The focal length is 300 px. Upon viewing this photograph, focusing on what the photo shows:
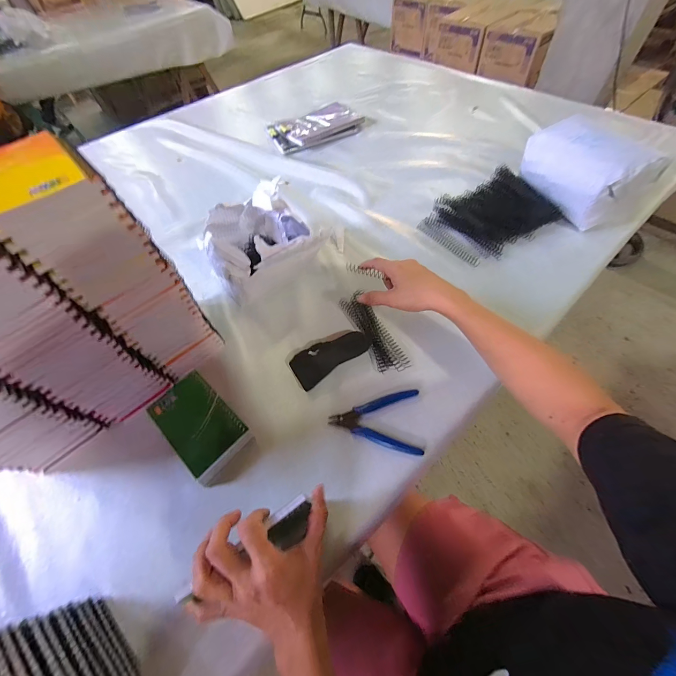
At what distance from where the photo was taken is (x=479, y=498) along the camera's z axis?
3.415ft

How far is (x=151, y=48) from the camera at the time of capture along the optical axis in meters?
1.66

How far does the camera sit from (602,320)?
1334 millimetres

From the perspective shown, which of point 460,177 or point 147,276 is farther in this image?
point 460,177

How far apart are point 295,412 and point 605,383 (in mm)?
1463

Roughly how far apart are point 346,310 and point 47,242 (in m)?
0.35

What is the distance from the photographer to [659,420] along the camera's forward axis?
123.3 centimetres

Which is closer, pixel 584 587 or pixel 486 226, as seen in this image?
pixel 584 587

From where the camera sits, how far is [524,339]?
0.33 meters

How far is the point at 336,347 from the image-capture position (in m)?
0.46

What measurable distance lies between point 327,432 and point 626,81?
248.1 centimetres

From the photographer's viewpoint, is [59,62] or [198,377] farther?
[59,62]

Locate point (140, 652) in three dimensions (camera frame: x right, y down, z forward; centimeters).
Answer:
(-19.5, 30.9, 29.4)

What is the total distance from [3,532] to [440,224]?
77.8 centimetres

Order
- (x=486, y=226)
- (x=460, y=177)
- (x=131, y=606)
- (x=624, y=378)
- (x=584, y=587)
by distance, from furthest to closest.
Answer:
(x=624, y=378) → (x=460, y=177) → (x=486, y=226) → (x=584, y=587) → (x=131, y=606)

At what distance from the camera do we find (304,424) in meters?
0.40

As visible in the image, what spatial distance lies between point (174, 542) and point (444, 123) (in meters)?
1.13

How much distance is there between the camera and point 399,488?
0.36 meters

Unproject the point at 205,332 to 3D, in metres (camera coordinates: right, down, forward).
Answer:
(-0.196, -0.008, 0.440)

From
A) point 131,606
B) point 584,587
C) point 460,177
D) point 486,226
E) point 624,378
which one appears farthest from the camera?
point 624,378

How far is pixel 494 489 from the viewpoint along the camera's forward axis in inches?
41.08

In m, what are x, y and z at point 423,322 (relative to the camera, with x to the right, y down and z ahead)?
(0.138, -0.026, 0.481)

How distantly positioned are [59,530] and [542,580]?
1.956ft
